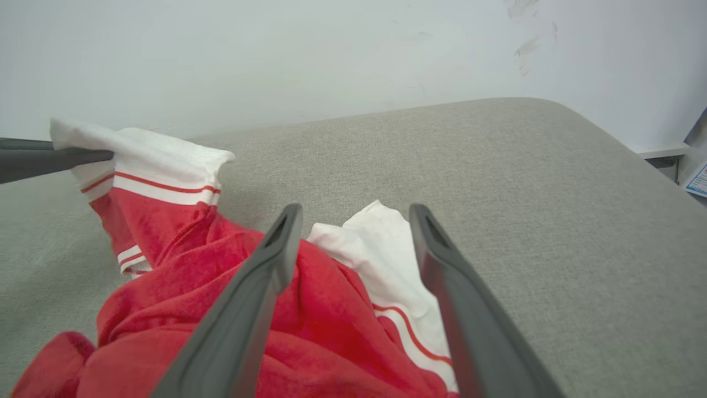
### In terms of depth, which comes first from the camera: the spot at <351, 330> or the spot at <586, 143>?
spot at <351, 330>

### Say which is more distant from the camera: the spot at <511, 154> or the garment near <183, 276>.
spot at <511, 154>

### Give an estimate of the distance between the spot at <315, 160> and the garment near <183, 276>. In inches, please. Just the number.
8.1

### Is the spot at <262, 30> at a shallower depth than the spot at <315, 160>?
No

### Is the spot at <621, 104> more remote from the camera than the spot at <126, 213>?
Yes

### Could you tell me how far apart the spot at <586, 143> and the spot at <126, 213> really are in inches? Just the number.
18.4

### Between the spot at <621, 104> and the spot at <511, 154>, what's the distance in inches? Just the number.
22.1

